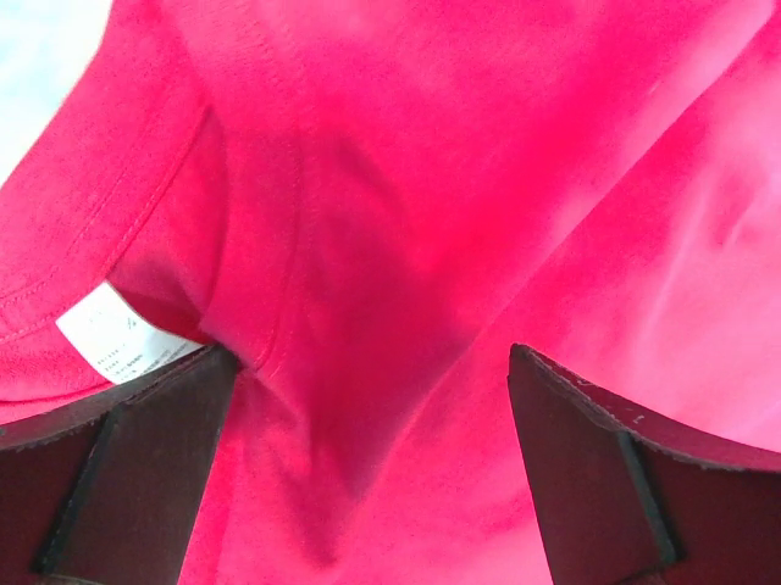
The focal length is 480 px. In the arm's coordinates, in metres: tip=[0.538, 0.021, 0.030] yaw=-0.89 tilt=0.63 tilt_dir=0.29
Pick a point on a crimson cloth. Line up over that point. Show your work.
Crimson cloth: at (364, 194)
Spot straight below the gripper: (366, 346)
Gap right in the picture ≈ 0.000 m
Gap up in the picture ≈ 0.048 m
Picture right, in the arm's axes = (cos(yaw), sin(yaw)) = (cos(-0.89), sin(-0.89)) = (0.629, -0.777)
Picture up, in the arm's axes = (-sin(yaw), cos(yaw)) = (0.777, 0.629)
Move = gap right · picture right + gap up · picture up = 0.000 · (0.629, -0.777) + 0.048 · (0.777, 0.629) = (0.037, 0.030) m
New position = tip + move = (0.538, 0.021) + (0.037, 0.030) = (0.575, 0.051) m
Distance to move = √(0.037² + 0.030²) = 0.048 m
Lined up before moving (within 0.02 m)? 0.048 ≥ 0.02, so no
